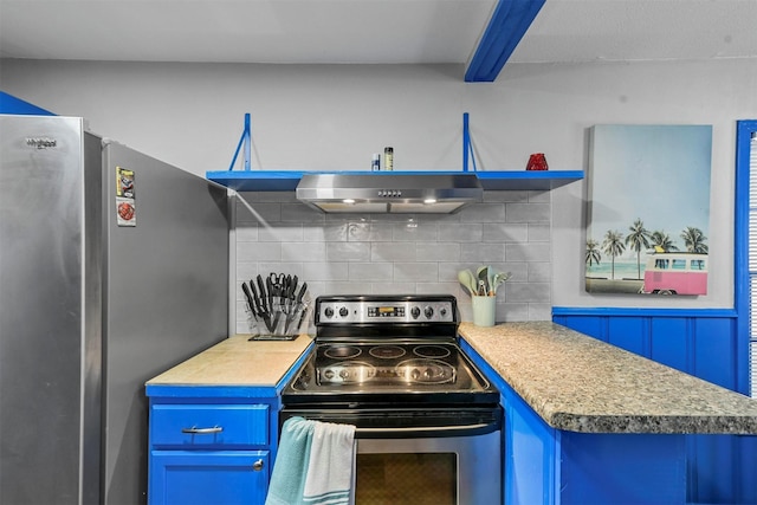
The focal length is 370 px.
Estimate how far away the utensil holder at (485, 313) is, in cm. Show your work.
Edge pixels: (483, 295), (483, 327)
True size ≈ 16.3 cm
Size in the image = 327 − 295 = 32 px
Depth = focal length × true size ÷ size in the image = 370 × 16.3 ÷ 32 = 188.5 cm
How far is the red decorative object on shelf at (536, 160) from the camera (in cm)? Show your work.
Edge pixels: (525, 166), (548, 166)
True size ≈ 11.0 cm
Size in the image = 548 − 525 = 23 px
Depth = focal length × true size ÷ size in the image = 370 × 11.0 ÷ 23 = 177.0 cm
